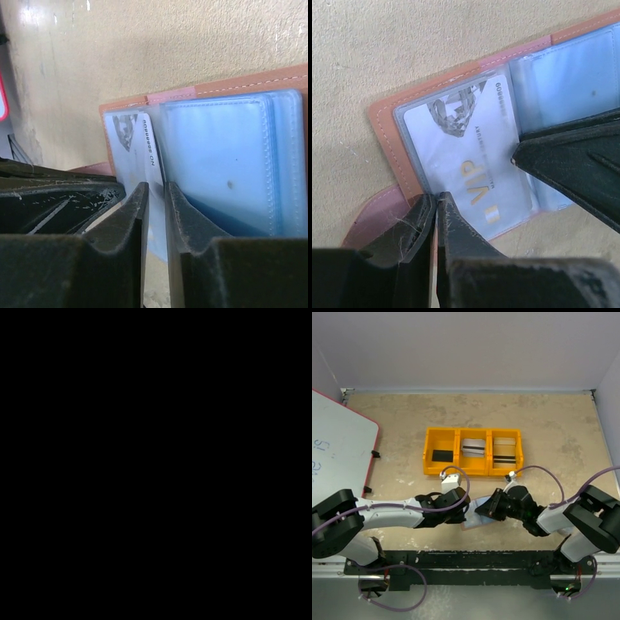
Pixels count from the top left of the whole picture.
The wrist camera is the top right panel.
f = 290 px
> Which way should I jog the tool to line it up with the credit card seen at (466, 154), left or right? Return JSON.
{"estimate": "right"}
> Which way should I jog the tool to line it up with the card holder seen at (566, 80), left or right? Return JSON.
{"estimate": "right"}
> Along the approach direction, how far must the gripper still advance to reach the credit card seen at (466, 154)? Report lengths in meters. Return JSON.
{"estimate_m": 0.017}
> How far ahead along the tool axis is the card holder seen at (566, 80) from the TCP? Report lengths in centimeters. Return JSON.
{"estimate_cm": 5.1}
